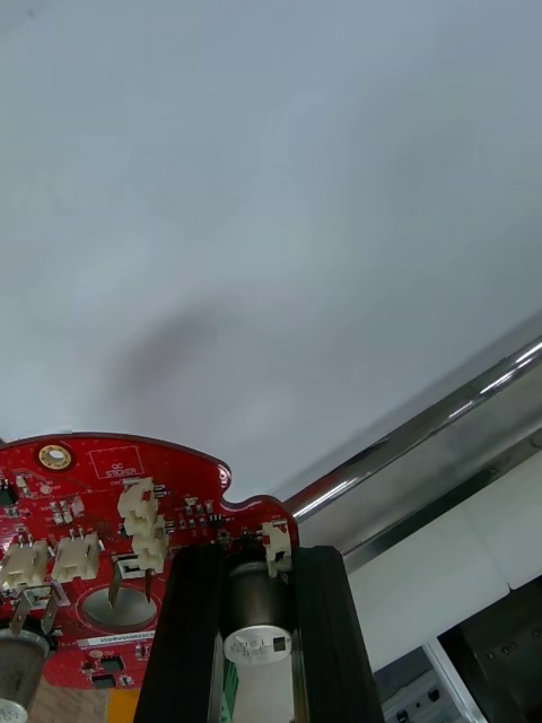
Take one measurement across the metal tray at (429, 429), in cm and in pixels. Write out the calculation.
True size ~ 3.7 cm
Edge pixels: (409, 422), (460, 502)
Apparent size = sqrt((460 - 409)**2 + (502 - 422)**2) = 95 px
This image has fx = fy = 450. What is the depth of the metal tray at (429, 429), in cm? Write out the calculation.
Distance from the camera = focal length * true size / apparent size = 450 * 3.7 / 95 = 17.5 cm
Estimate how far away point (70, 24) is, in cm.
12.0
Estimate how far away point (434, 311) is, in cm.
17.3
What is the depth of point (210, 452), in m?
0.18
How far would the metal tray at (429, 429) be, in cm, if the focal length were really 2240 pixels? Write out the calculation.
Distance from the camera = focal length * true size / apparent size = 2240 * 3.7 / 95 = 87.2 cm
